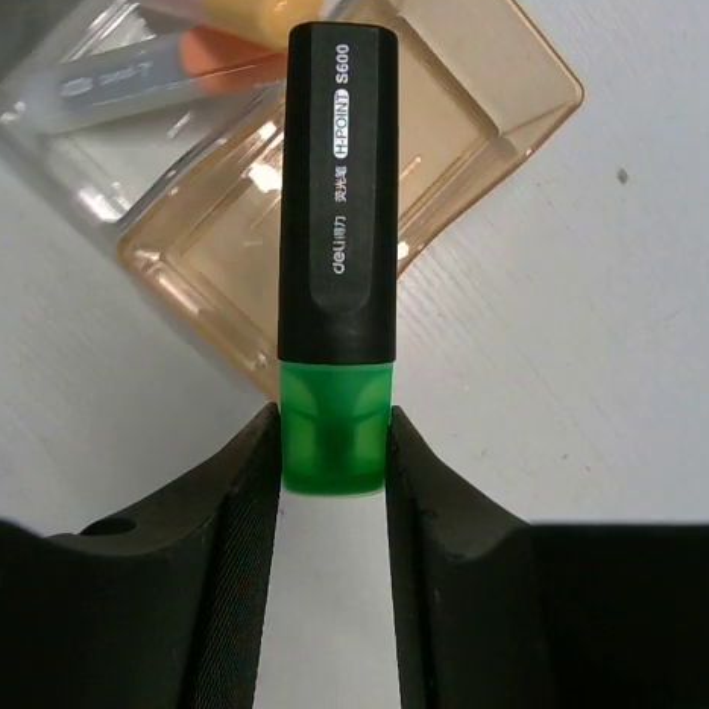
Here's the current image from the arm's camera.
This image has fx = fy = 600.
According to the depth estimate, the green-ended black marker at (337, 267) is 13 centimetres from the camera.
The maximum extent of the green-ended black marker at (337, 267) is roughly 10 centimetres.
